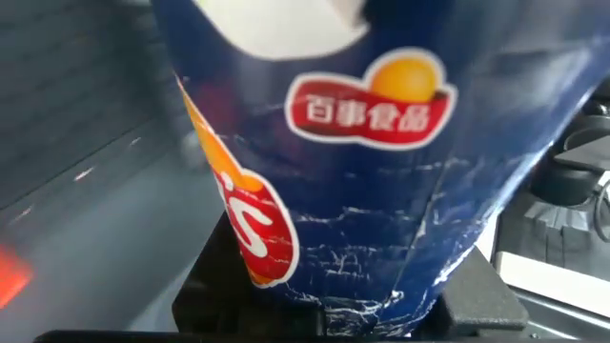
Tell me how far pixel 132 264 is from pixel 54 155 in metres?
0.129

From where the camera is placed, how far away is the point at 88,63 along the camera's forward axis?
291 mm

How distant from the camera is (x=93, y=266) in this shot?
0.303 m

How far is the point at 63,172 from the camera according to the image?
1.020ft

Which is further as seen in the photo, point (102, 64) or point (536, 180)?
point (536, 180)

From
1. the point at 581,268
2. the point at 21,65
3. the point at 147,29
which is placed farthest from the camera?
the point at 581,268

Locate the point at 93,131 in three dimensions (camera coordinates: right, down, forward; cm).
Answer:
(-21.8, -4.6, 32.1)

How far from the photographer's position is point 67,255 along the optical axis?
0.307 meters

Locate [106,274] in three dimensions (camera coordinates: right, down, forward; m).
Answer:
(-0.191, 0.096, 0.299)

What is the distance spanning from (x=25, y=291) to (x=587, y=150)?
65.6 centimetres

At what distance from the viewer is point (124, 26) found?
303 mm

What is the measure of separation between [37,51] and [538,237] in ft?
2.074

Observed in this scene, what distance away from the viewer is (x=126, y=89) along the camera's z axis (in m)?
0.331

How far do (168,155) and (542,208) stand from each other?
56.4 cm

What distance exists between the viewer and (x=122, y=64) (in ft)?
1.040

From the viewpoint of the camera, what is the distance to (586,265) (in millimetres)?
420

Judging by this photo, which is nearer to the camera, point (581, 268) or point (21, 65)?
point (21, 65)

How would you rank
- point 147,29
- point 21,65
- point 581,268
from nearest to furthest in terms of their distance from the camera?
point 21,65 < point 147,29 < point 581,268

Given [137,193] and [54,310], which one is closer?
[54,310]

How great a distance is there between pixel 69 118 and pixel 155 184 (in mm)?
113

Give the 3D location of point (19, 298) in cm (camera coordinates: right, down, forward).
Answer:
(-25.7, 11.1, 27.9)

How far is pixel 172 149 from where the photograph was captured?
0.414 m

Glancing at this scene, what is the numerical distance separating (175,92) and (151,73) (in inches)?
1.65
